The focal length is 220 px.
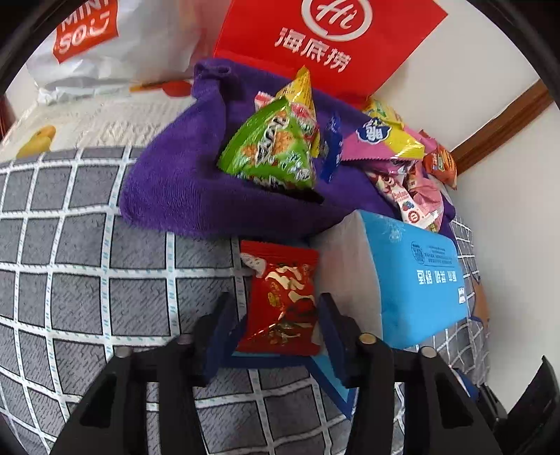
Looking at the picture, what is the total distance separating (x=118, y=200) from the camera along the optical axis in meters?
0.109

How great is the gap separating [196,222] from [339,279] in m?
0.090

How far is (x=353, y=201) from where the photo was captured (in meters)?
0.198

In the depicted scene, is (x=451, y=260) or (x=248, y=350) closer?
(x=248, y=350)

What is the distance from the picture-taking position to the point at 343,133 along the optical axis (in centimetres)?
25.6

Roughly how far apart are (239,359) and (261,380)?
19mm

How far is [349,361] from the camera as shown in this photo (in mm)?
67

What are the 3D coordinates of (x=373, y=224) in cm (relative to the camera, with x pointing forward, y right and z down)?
(11.6, 5.7, -1.1)

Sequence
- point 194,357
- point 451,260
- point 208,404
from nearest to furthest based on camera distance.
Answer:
point 194,357
point 208,404
point 451,260

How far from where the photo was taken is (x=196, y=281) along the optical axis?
118 millimetres

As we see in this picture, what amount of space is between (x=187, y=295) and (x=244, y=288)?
35mm

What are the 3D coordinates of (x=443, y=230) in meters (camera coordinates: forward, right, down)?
(0.233, 0.233, -0.018)

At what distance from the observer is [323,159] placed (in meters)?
0.192

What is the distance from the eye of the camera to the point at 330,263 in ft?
0.447

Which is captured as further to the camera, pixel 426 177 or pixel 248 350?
pixel 426 177

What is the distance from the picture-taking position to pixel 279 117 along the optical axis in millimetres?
133

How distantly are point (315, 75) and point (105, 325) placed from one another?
32.4 cm

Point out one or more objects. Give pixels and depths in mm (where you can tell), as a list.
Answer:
- red snack packet [281, 300]: 111 mm
- red Haidilao paper bag [322, 46]
- blue tissue pack [416, 280]: 110 mm
- purple towel [182, 182]: 102 mm
- white Miniso bag [87, 38]
- grey checked bedspread [87, 280]
